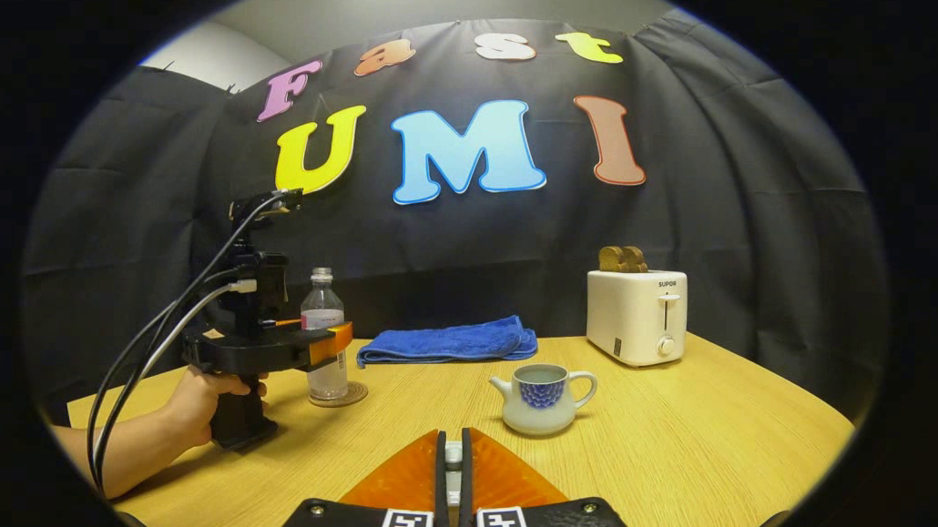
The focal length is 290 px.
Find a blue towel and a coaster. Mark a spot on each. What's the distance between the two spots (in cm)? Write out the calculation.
Blue towel: pixel (495, 339), depth ≈ 55.4 cm
Coaster: pixel (358, 391), depth ≈ 39.2 cm
Offset in the image plane ≈ 23.2 cm
Depth offset = 55.4 - 39.2 = 16.2 cm
Total distance = √(offset in the image plane² + depth offset²) = √(23.2² + 16.2²) = 28.3 cm
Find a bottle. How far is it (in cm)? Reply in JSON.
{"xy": [321, 311], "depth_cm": 32.7}
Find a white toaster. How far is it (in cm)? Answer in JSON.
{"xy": [637, 300], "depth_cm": 37.2}
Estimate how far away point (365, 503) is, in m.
0.07
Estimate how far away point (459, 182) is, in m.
0.61
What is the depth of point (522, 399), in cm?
26.7
